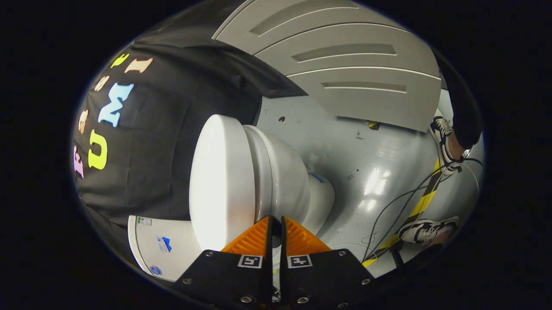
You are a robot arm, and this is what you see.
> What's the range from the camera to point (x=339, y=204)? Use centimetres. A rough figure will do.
41 centimeters
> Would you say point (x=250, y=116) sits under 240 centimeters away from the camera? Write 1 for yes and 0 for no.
1
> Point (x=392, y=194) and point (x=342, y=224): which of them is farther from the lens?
Point (x=342, y=224)
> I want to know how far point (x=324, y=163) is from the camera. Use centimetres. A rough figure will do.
49 centimeters
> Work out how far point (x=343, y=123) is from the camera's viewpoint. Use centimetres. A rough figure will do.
46 centimeters
